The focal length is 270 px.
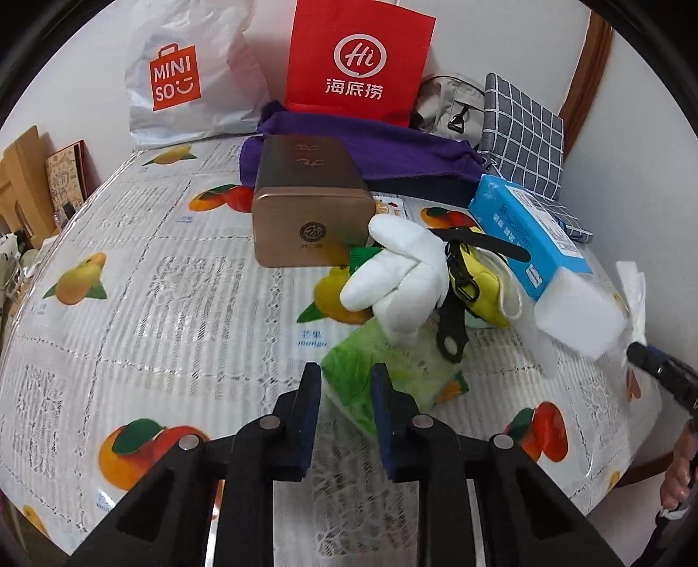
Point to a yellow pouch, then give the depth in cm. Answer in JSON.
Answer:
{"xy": [482, 284], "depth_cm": 15.1}

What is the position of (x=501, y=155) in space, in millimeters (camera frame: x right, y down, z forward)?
(287, -269, 374)

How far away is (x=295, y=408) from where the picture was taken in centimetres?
8.6

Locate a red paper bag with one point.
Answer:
(358, 61)

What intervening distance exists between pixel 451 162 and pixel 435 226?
0.730 feet

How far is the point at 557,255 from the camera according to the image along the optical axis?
0.191 metres

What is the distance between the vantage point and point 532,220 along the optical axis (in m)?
0.218

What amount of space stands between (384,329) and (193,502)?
11.3 cm

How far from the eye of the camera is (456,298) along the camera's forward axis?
15.8 cm

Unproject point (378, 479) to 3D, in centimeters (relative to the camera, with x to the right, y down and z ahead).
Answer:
(1.8, 9.4, 11.9)

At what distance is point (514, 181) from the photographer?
411 mm

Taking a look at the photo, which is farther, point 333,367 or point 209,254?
point 209,254

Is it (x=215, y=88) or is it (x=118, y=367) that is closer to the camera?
(x=118, y=367)

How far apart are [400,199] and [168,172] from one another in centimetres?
29.8

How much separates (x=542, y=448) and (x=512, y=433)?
35mm

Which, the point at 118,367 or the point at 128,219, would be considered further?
the point at 128,219

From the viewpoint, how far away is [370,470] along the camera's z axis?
0.399 feet

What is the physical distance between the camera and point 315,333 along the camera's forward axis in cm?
16.7

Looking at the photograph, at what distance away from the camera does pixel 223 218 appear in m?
0.220

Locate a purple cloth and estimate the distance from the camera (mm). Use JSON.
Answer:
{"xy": [371, 148], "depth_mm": 372}

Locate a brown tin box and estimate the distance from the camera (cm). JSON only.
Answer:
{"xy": [310, 205], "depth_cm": 15.8}

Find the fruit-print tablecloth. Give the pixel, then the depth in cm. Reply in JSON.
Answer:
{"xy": [153, 305], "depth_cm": 15.5}

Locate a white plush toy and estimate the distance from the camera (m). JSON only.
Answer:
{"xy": [402, 279], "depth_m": 0.137}
